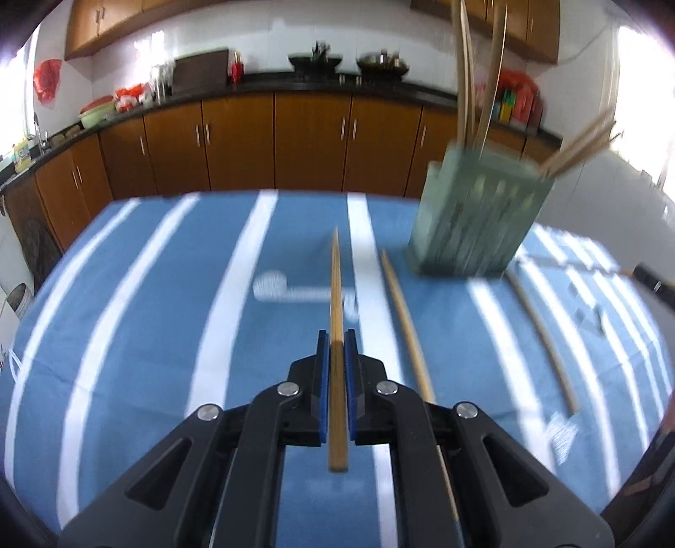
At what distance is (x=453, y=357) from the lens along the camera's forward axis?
0.20 m

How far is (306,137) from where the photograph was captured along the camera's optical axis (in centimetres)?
116.8

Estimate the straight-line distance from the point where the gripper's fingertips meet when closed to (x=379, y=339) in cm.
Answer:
8.7

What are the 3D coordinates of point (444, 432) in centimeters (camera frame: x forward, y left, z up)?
(6.0, -3.1, -4.6)

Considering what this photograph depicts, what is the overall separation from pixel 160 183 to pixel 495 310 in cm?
164.2

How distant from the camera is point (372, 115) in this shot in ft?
3.65

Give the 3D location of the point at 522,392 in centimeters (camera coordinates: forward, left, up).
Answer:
(16.9, -16.5, -10.5)

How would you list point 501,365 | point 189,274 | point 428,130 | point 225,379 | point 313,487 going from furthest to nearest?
point 428,130 > point 189,274 > point 501,365 > point 225,379 > point 313,487

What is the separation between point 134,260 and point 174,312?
0.12 meters

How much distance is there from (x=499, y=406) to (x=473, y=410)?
15.3 centimetres

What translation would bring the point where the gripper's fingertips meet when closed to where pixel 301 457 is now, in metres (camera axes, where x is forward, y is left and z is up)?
(0.003, 0.022, -0.081)

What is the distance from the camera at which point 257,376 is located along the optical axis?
0.567 ft

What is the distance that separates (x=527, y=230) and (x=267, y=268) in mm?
284

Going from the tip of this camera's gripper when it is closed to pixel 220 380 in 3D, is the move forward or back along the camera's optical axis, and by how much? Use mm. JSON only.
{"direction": "forward", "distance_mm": 35}

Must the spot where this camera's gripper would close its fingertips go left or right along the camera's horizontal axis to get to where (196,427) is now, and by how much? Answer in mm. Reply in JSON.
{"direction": "left", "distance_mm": 38}

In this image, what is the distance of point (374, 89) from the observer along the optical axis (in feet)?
3.46

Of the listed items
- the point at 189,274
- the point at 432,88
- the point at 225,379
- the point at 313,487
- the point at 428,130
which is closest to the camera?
the point at 313,487

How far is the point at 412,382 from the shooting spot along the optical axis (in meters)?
0.18

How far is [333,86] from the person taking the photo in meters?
1.00

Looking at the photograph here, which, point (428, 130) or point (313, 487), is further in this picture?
point (428, 130)

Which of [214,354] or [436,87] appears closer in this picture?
[214,354]

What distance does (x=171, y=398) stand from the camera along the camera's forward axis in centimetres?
14.7

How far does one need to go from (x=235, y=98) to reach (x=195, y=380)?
4.226 ft

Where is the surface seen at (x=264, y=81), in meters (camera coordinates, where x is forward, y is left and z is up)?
(1.198, 0.436, 1.167)

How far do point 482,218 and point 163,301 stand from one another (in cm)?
31.7

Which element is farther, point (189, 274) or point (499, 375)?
point (189, 274)

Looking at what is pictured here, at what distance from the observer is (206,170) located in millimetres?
1206
